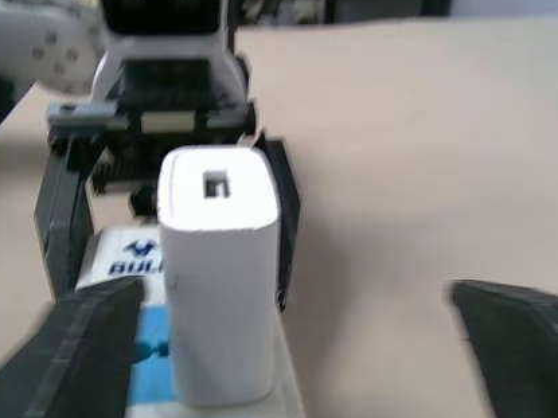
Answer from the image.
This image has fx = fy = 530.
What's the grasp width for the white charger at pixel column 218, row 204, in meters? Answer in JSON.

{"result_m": 0.024}

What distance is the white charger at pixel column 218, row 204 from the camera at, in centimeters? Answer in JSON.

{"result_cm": 11.6}

